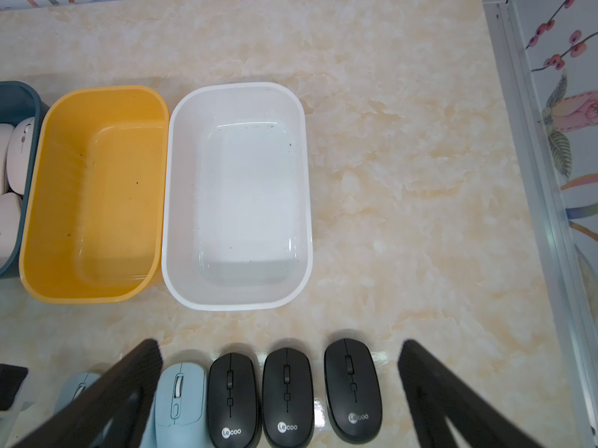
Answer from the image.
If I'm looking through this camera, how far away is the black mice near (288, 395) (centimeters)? approximately 27.7 centimeters
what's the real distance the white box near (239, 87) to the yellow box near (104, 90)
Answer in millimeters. approximately 174 millimeters
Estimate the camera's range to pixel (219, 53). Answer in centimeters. approximately 37.7 centimeters
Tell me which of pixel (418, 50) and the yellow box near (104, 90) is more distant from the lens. pixel (418, 50)
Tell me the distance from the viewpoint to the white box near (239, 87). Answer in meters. approximately 0.296 meters
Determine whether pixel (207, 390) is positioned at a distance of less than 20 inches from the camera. yes
